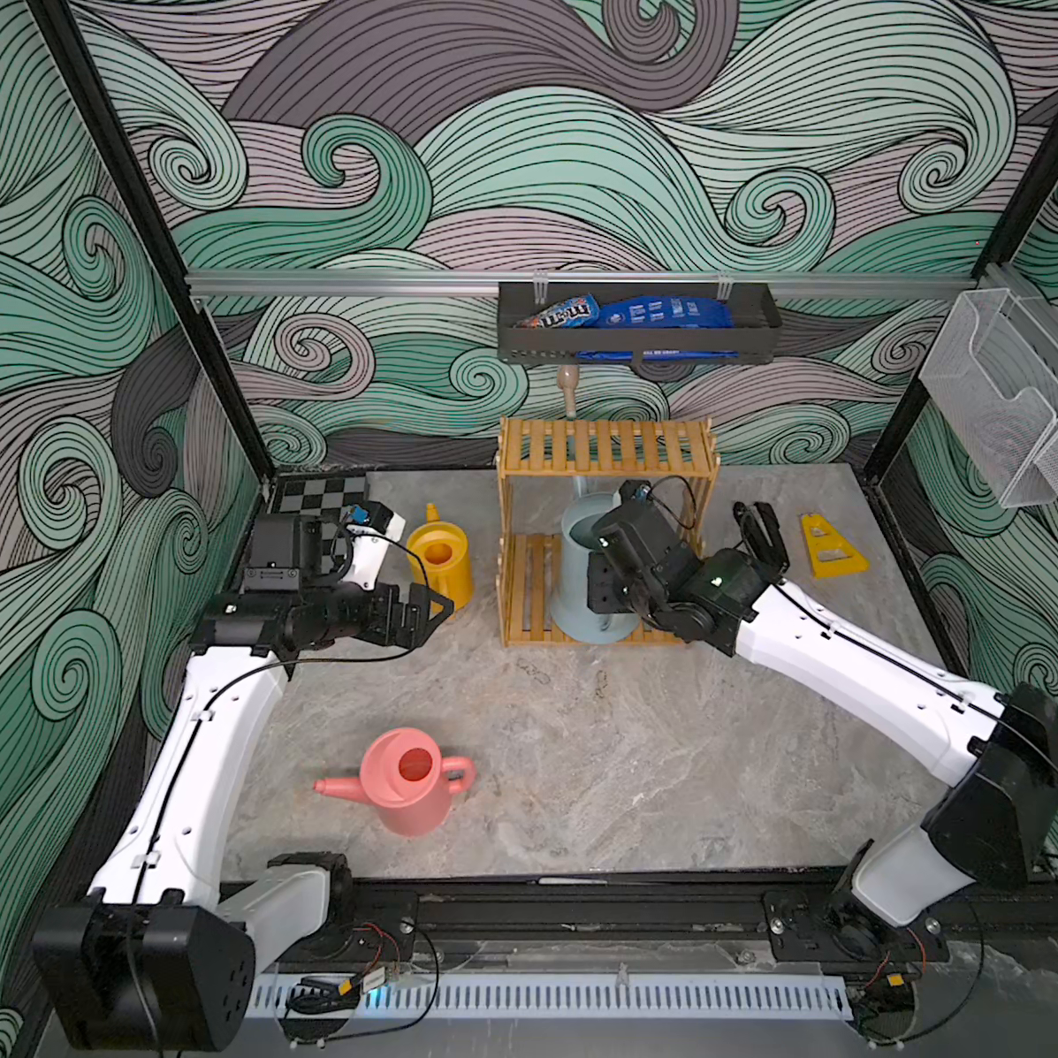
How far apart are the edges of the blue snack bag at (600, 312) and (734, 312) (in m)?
0.199
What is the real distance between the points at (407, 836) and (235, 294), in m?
0.838
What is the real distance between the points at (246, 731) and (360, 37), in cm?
78.1
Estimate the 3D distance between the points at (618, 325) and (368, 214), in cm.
39.0
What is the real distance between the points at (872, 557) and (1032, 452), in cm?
36.5
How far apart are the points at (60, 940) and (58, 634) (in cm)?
48.6
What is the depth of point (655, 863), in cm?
79.4
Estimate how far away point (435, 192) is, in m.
0.890
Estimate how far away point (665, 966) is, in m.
0.724
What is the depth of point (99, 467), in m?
0.816
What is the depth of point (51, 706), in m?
0.736
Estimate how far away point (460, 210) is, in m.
0.912
